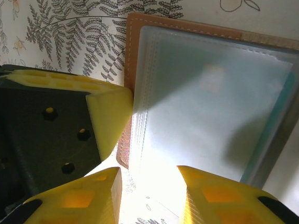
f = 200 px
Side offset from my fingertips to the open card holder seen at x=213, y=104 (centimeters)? right: 2.9 centimeters
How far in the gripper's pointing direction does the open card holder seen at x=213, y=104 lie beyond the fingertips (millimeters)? 13 millimeters
